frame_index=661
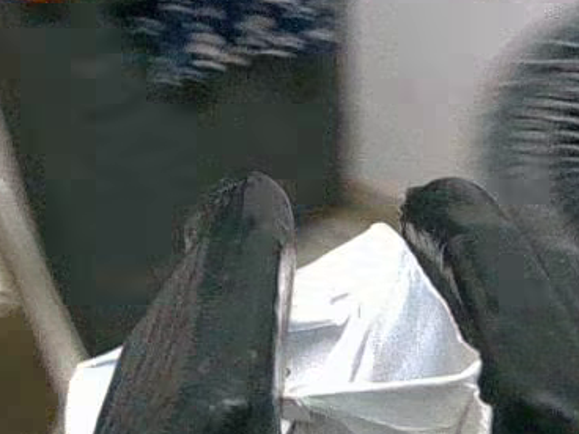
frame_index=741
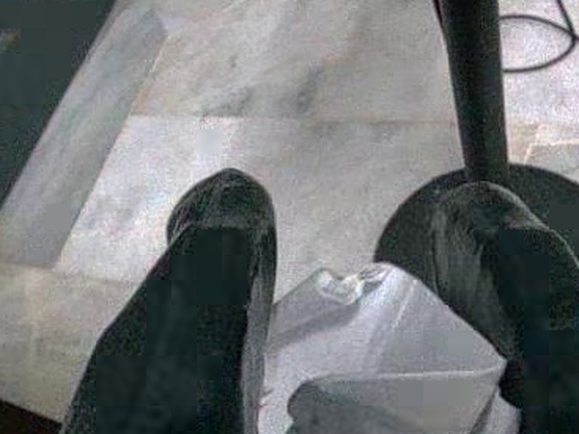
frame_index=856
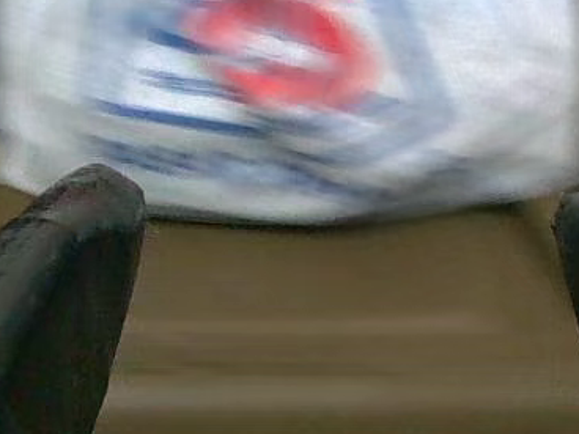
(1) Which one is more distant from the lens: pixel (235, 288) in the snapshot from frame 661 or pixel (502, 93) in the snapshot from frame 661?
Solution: pixel (502, 93) in the snapshot from frame 661
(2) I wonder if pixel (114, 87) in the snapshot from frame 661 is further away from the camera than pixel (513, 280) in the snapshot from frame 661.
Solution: yes
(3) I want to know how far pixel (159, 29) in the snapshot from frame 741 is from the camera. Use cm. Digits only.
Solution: 112.4
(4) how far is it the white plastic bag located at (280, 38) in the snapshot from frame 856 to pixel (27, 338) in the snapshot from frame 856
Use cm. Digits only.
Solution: 22.3
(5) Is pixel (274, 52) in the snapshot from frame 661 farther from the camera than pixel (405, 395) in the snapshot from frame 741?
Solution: yes
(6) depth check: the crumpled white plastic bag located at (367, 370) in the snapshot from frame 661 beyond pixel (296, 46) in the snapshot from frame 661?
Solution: no
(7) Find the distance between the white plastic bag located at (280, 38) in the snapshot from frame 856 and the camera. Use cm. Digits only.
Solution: 26.6
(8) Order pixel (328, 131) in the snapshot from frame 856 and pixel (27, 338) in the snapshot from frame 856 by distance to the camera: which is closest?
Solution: pixel (27, 338) in the snapshot from frame 856
